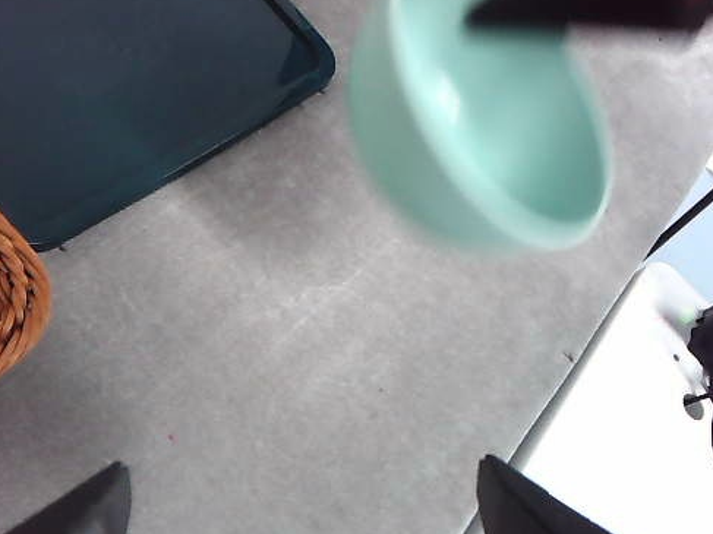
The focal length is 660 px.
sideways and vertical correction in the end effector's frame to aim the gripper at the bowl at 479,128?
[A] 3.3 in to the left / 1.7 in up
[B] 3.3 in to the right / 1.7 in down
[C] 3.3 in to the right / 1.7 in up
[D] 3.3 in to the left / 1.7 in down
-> C
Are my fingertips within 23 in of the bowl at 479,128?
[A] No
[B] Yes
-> B
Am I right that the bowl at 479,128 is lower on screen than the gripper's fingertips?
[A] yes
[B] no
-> B
